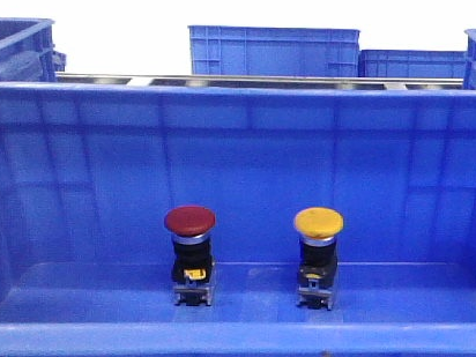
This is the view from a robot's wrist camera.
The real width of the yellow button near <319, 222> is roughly 3.6 cm.
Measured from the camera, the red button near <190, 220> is 40.9 cm away.
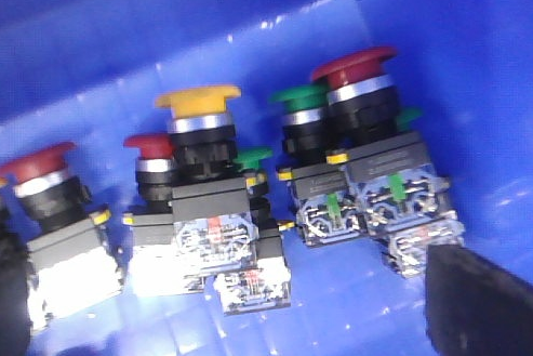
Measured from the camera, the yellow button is 21.3 cm away.
